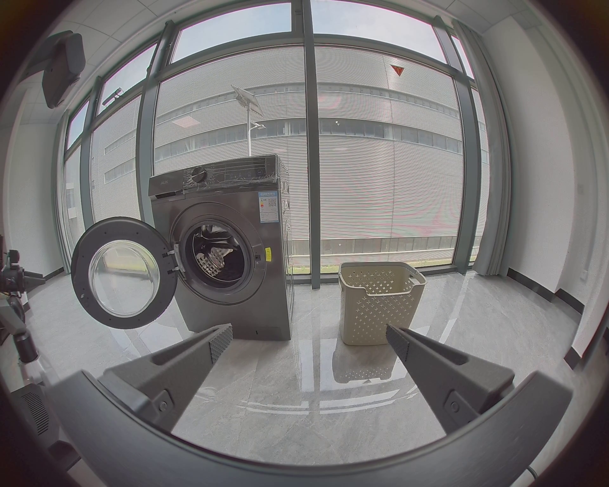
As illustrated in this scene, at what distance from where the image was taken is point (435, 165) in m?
1.066

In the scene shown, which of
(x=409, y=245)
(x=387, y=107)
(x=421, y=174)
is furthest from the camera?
(x=409, y=245)

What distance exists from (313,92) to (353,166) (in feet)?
1.898

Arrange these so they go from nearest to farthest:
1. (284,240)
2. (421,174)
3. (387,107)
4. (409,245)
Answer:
(284,240), (387,107), (421,174), (409,245)

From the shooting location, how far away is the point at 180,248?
609mm

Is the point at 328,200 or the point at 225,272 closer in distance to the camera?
the point at 225,272

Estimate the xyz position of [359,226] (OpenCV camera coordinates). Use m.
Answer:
(0.409, -0.123, 1.210)

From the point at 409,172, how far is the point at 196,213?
54.89 inches

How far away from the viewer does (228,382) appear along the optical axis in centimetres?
51.5

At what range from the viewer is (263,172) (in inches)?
20.51

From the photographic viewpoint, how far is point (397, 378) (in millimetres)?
499

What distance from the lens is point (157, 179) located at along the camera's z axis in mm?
519

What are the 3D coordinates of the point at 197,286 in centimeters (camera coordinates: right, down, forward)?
(-49.2, 20.0, 66.4)

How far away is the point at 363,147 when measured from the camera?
3.357ft

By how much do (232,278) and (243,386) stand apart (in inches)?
18.50

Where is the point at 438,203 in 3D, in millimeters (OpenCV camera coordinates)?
(1154, -346, 1166)

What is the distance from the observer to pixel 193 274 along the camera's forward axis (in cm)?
65.2

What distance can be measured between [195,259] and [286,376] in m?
0.652

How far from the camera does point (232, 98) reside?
3.110 feet

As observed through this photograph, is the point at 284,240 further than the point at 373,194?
No

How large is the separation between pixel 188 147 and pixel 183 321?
1.306 meters

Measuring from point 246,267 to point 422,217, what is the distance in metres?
1.382

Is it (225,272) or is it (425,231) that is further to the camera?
(425,231)
